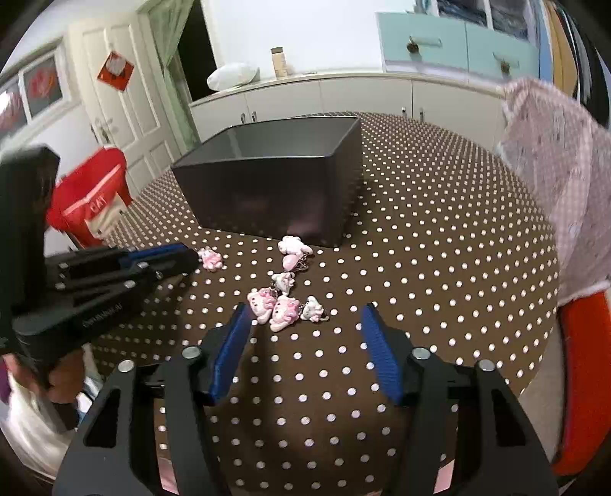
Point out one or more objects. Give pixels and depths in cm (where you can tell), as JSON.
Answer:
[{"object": "bunny charm", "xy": [210, 258], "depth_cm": 16.7}, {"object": "box", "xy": [275, 183], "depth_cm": 14.1}, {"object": "red bag", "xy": [88, 191]}]

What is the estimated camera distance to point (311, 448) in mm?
78

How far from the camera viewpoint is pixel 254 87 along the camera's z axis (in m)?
0.886

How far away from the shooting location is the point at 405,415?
0.268 feet

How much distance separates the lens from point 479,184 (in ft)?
0.626

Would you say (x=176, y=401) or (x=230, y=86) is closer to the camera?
(x=176, y=401)

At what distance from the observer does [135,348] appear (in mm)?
125

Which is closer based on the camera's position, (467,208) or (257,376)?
(257,376)

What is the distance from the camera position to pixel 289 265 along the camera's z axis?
14.8 cm

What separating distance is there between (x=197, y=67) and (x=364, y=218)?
257.8 cm

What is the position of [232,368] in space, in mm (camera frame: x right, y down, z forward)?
(-28, 47, 80)

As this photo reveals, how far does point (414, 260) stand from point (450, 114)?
0.897 metres

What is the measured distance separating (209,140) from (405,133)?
277 mm

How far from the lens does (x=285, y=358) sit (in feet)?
0.375

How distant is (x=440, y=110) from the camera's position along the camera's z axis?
2.249 feet

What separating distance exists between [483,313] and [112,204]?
43.79 inches

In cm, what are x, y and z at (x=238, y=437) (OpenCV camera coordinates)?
(-3.3, 9.2, 8.4)

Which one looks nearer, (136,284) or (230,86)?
(136,284)
